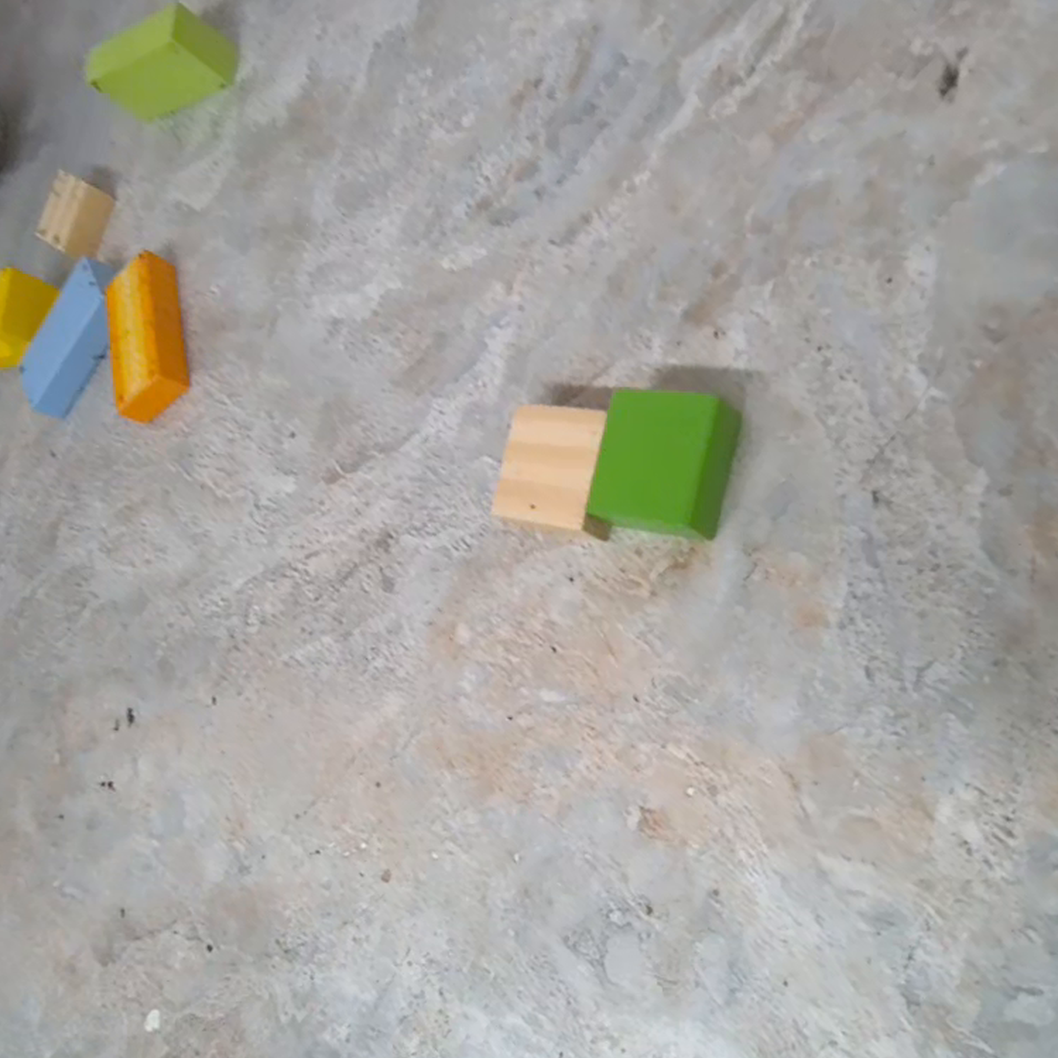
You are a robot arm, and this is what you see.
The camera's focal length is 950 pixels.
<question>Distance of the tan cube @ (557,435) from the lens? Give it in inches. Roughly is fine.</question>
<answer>10</answer>
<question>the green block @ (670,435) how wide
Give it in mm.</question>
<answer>32</answer>
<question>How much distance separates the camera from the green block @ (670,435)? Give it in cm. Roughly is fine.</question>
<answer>23</answer>
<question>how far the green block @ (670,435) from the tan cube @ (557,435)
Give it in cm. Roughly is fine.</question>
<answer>3</answer>
